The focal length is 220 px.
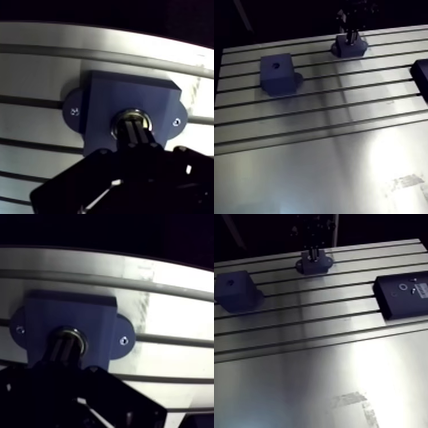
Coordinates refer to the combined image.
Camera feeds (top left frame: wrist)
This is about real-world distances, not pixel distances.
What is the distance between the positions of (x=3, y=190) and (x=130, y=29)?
24.3 cm

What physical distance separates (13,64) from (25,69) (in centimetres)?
1.2

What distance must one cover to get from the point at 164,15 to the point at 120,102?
8.8 cm

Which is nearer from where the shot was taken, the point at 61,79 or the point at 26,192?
the point at 61,79

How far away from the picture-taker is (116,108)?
178 millimetres

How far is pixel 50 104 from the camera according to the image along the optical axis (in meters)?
0.203

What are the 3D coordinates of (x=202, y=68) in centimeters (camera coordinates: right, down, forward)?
(9.3, -3.7, 19.6)

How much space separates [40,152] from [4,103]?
0.065 m

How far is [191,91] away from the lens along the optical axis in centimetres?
20.1

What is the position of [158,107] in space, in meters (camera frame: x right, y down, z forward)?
(0.042, 0.001, 0.179)

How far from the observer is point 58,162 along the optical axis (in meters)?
0.229

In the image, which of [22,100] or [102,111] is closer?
[102,111]

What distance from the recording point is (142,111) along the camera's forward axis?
7.04 inches

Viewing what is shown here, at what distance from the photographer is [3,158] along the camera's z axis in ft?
0.732

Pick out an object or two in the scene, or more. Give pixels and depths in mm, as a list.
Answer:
- dark blue housing (98, 105): 176 mm
- shiny metal bearing (132, 115): 177 mm

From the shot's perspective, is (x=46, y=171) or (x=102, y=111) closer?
(x=102, y=111)

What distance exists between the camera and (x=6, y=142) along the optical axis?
21.8cm

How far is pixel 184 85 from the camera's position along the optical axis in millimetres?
198
